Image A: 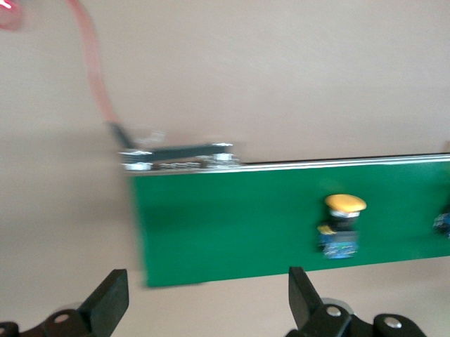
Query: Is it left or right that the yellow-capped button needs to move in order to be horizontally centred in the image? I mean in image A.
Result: left
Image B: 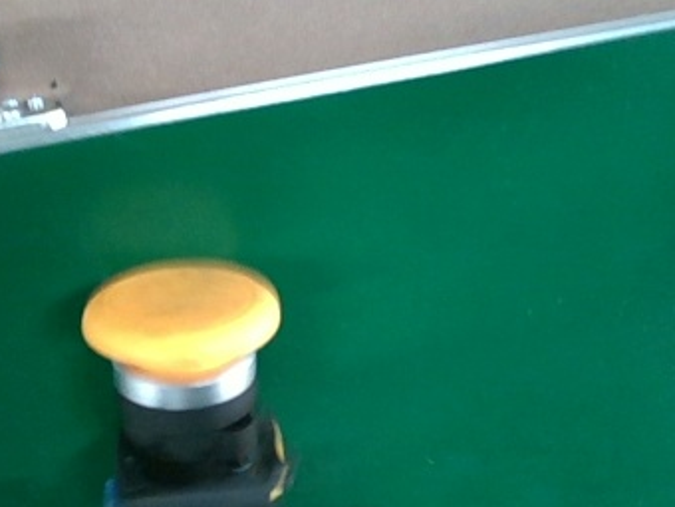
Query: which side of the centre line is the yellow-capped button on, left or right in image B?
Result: left
